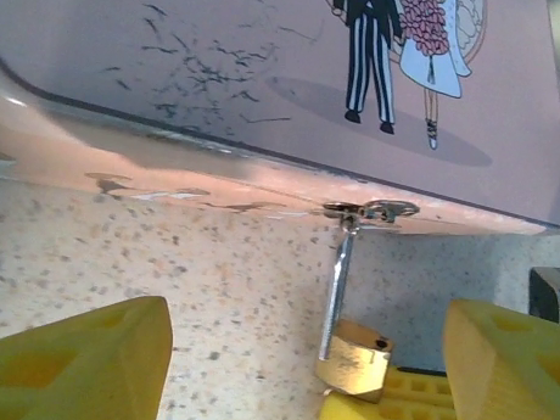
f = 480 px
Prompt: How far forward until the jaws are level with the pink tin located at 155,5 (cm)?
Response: about 4.5cm

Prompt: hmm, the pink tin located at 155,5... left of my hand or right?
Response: left

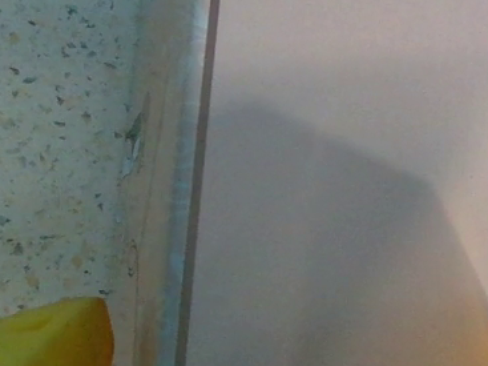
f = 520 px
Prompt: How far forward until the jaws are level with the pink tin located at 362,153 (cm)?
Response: about 1.0cm

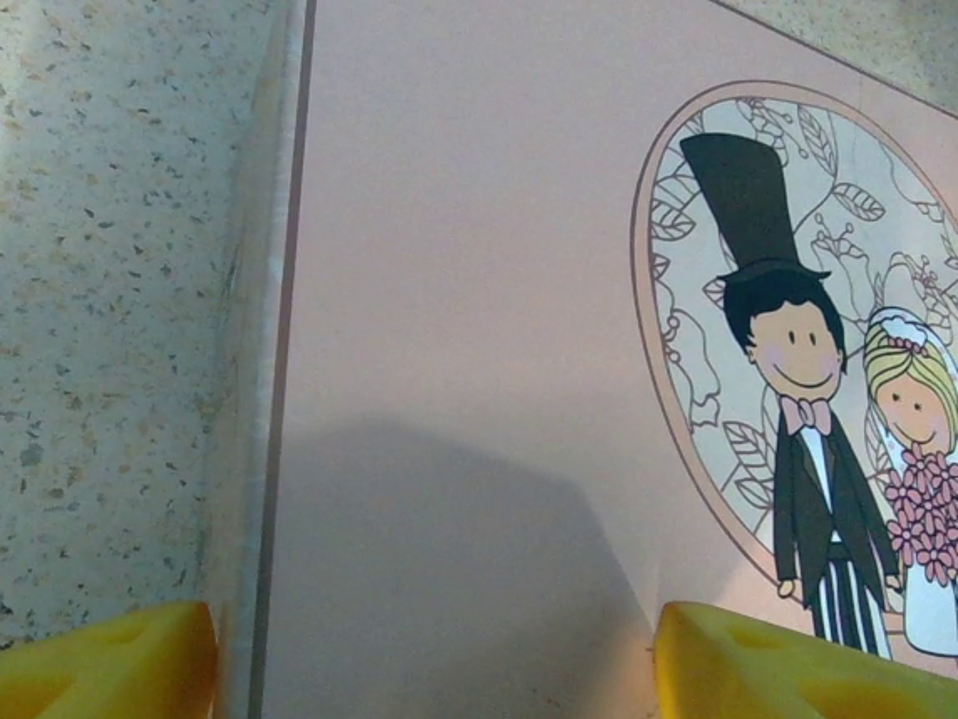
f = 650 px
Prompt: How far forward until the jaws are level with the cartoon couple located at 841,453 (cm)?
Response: about 3.9cm

